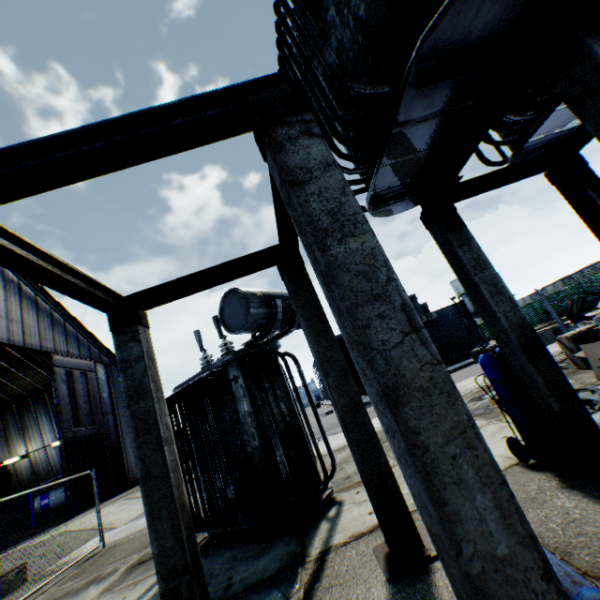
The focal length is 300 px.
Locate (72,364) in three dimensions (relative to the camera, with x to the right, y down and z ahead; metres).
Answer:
(-17.07, 4.82, 22.53)

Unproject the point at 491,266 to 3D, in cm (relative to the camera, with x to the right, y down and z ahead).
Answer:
(243, -42, 380)

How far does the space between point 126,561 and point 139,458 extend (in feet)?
19.0

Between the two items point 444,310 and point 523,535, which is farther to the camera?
point 444,310

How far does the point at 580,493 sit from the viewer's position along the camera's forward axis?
2814mm

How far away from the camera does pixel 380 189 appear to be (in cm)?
393

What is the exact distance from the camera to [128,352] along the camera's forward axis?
11.4 feet

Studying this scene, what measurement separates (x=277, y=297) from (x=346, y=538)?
367cm

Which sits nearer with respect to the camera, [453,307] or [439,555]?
[439,555]

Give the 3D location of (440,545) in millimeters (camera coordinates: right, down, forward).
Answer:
(584, 1021, 1250)

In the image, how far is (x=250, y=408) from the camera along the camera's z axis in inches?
209

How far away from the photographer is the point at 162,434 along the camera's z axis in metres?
3.23

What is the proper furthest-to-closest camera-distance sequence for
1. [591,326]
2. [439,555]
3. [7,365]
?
[7,365] → [591,326] → [439,555]

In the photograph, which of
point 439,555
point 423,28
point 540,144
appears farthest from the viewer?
point 540,144

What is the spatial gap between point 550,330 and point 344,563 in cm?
1529

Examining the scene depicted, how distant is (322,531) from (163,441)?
2670 mm

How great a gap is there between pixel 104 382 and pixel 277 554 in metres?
27.6

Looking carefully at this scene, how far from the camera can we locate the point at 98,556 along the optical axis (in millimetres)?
8039

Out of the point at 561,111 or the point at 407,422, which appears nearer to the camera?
the point at 407,422

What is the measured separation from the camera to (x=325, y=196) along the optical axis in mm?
1603

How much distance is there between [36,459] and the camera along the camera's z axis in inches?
1085

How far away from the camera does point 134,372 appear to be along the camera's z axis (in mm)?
3404

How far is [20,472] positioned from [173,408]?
34.4 m
